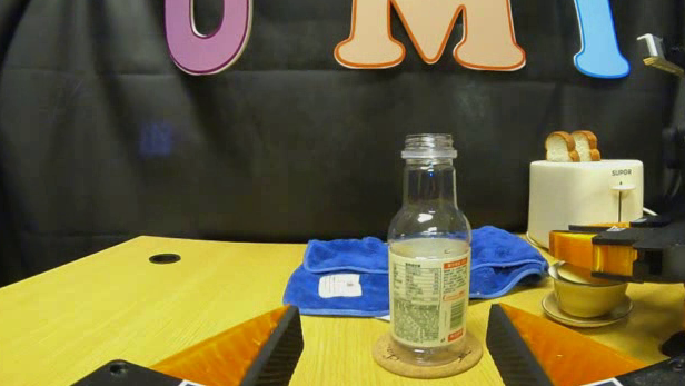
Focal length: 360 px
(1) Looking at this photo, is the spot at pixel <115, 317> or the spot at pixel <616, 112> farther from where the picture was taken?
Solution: The more distant is the spot at pixel <616, 112>.
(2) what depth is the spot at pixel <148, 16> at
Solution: Depth: 497 millimeters.
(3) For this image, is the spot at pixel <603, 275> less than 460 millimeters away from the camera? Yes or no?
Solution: Yes.
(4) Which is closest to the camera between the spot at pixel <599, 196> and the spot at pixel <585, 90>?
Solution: It looks like the spot at pixel <599, 196> is nearer.
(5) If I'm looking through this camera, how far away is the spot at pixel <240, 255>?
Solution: It's 539 millimeters away.
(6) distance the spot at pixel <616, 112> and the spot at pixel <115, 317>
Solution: Roughly 825 millimeters in a straight line.
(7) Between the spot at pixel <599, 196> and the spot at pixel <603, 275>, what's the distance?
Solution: Roughly 204 millimeters.
